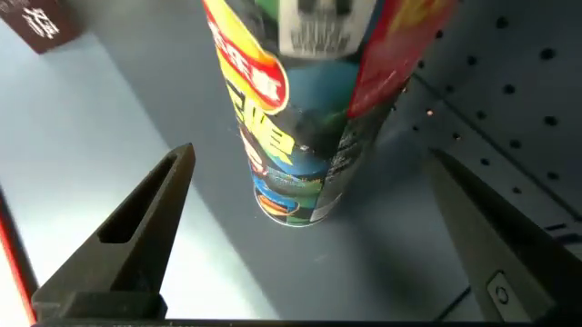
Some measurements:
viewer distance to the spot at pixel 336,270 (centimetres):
22.6
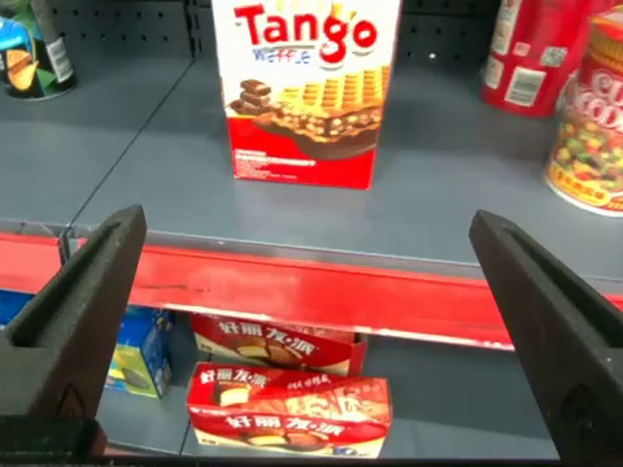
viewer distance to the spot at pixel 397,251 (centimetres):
25.4
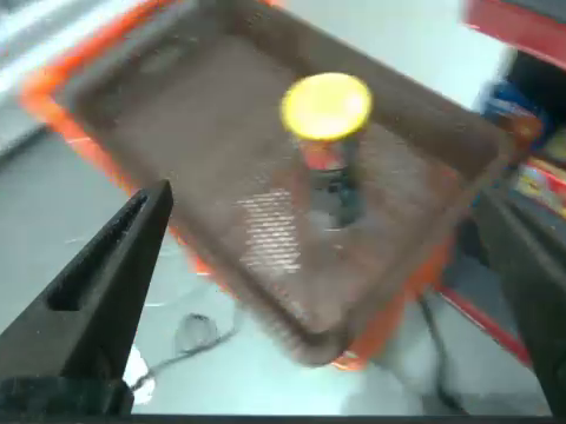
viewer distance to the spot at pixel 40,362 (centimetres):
7.0
